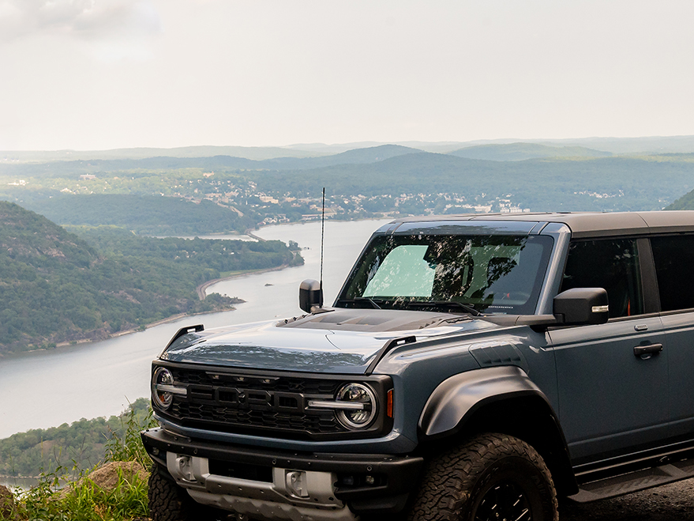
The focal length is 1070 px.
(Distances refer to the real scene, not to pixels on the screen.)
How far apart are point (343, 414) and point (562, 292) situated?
1.45m

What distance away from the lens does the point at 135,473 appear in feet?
27.8

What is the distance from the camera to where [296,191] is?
58.6 metres

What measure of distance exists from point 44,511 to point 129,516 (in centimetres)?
65

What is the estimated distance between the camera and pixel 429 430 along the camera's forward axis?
501cm

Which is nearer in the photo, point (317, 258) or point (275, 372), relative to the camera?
point (275, 372)

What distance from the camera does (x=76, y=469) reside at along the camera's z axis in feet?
29.0

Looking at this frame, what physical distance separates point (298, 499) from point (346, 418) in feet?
1.54

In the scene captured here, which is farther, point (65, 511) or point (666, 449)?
point (65, 511)

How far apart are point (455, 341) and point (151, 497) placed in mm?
2174

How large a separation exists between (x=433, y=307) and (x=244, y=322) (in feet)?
3.84

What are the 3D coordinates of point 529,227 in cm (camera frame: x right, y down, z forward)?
(105, -19, 613)

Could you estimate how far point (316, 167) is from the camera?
73.8 meters

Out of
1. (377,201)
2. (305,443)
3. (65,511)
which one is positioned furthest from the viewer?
(377,201)

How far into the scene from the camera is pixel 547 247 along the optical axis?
19.6 feet

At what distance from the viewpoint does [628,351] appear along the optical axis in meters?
6.05

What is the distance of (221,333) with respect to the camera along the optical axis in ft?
19.7

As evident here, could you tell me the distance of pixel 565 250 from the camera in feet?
19.5

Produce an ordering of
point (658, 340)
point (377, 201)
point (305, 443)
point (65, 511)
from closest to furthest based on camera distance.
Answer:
point (305, 443), point (658, 340), point (65, 511), point (377, 201)

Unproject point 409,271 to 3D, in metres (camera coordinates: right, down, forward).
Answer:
(0.38, 0.07, 6.45)

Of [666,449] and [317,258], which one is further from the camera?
[317,258]

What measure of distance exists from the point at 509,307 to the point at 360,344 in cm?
101

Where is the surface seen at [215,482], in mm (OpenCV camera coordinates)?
(-668, 1129, 5446)
